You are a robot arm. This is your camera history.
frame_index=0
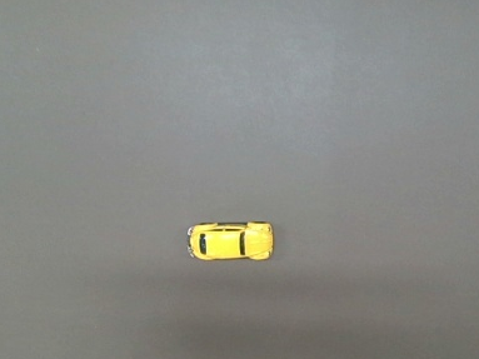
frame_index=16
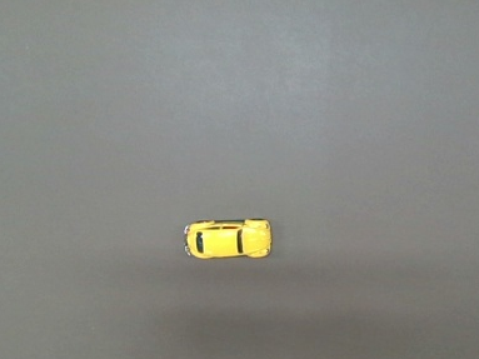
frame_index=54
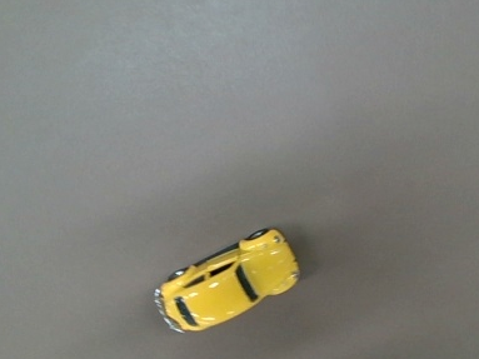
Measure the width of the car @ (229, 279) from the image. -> Approximately 48 millimetres.
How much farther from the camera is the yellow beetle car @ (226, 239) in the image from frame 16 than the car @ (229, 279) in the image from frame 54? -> 248 millimetres.
